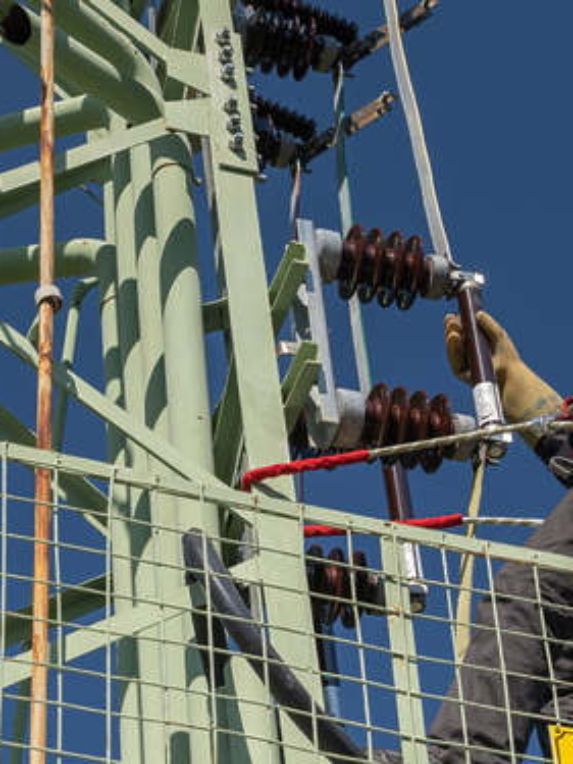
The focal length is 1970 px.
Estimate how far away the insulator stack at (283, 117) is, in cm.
1007.0
